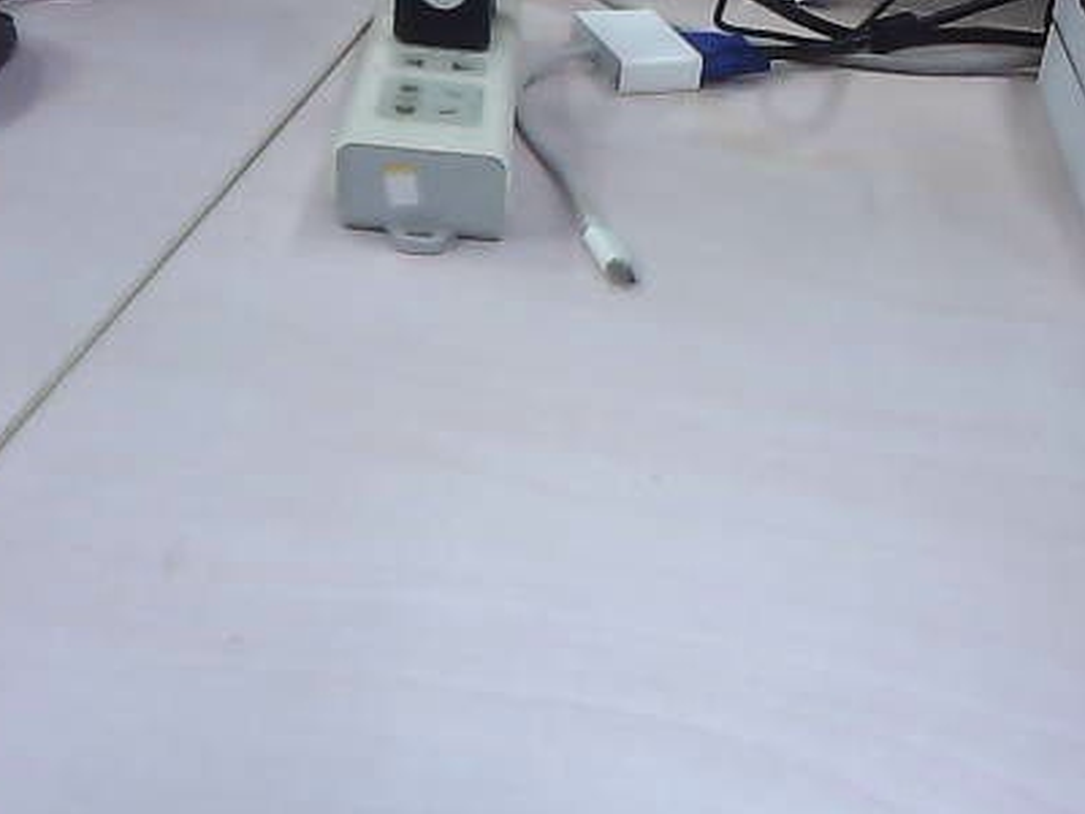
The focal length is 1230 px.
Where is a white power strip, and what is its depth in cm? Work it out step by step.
Pixel: (427, 128)
Edges: (347, 104), (515, 118)
Apparent size = sqrt((515 - 347)^2 + (118 - 104)^2) = 169 px
Real size ≈ 5.5 cm
Depth = focal length * real size / apparent size = 1230 * 5.5 / 169 = 40.0 cm
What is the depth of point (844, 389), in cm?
36.9
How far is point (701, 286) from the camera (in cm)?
40.8
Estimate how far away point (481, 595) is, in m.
0.29
